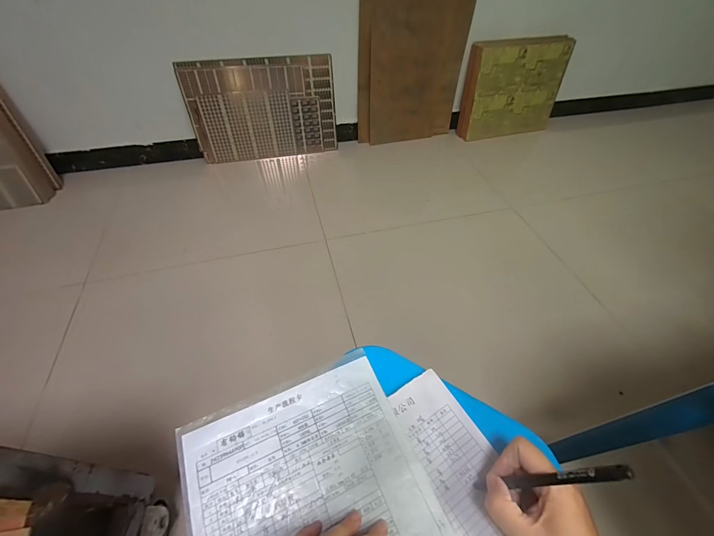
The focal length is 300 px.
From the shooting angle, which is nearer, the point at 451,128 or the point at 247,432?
the point at 247,432

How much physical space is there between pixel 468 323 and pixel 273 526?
3.080 feet

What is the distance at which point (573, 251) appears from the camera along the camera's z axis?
160.9cm

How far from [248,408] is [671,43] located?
2631 mm

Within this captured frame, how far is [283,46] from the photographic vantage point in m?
1.225

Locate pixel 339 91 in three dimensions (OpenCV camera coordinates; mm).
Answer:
(-78, -775, 1325)

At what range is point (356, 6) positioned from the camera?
114.6 centimetres

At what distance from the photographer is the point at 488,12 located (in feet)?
5.324

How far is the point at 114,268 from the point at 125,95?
32.16 inches

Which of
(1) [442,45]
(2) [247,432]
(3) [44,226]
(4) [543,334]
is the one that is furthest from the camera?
(1) [442,45]

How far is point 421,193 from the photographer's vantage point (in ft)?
4.194

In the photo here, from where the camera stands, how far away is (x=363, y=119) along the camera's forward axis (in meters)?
1.429

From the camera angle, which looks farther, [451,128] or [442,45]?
[451,128]

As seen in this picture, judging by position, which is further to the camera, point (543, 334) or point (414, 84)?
point (414, 84)

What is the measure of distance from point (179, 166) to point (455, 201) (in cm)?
121.8

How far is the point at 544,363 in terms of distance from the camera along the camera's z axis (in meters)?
0.890

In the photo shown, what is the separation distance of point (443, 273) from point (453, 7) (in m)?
1.073

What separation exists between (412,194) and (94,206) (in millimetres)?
1240

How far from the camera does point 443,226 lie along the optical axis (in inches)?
46.40

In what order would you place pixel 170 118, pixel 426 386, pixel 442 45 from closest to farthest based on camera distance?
pixel 426 386 < pixel 442 45 < pixel 170 118

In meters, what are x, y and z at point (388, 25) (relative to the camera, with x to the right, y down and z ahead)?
(0.125, -0.958, 1.189)

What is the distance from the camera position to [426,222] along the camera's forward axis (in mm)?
1200

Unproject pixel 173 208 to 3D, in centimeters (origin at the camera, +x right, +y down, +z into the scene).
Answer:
(-83.0, -26.9, 136.1)
